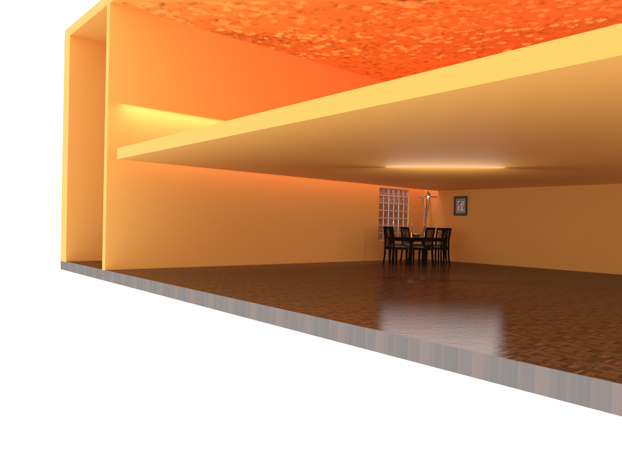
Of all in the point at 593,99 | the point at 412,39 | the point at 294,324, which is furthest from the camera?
the point at 412,39

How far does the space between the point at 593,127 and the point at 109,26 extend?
7.12 meters

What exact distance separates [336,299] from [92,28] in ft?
23.4

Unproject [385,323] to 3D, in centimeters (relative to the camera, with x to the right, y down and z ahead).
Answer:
(60, 74, 438)

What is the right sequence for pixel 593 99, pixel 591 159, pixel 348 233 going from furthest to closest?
pixel 348 233, pixel 591 159, pixel 593 99

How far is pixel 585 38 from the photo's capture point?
2.95 meters

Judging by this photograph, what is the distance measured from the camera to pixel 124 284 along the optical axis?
7.88 meters

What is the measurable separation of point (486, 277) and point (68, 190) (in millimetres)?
7617

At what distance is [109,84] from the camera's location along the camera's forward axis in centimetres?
845

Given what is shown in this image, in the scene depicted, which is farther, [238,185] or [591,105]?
[238,185]

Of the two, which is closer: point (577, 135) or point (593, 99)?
point (593, 99)

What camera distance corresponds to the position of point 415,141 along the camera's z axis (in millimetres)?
5756

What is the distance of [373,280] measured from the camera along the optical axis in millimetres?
7865

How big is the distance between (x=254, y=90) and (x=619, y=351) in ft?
26.7

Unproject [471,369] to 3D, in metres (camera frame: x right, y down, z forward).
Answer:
(1.04, 0.88, 3.47)

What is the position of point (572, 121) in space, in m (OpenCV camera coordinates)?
(2.19, -0.94, 4.51)

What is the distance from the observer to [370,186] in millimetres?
12357

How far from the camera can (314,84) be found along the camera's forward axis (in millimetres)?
11199

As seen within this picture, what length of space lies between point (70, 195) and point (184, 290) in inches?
191

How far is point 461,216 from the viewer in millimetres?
12806

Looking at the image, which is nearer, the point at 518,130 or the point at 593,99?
the point at 593,99

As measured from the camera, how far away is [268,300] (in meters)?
5.58

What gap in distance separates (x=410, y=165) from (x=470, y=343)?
4748 mm
